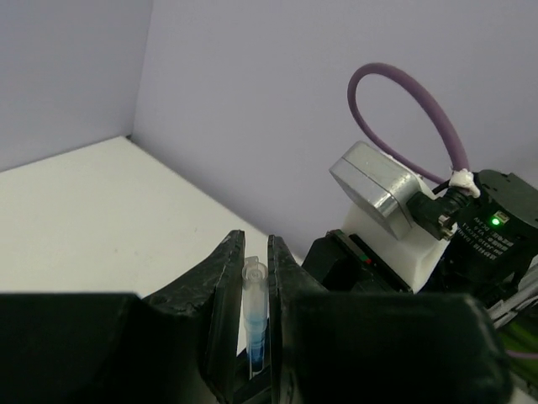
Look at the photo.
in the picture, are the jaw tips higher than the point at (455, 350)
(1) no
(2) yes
2
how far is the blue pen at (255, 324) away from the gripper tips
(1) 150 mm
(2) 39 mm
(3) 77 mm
2
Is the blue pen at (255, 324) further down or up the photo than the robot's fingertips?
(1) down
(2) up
1
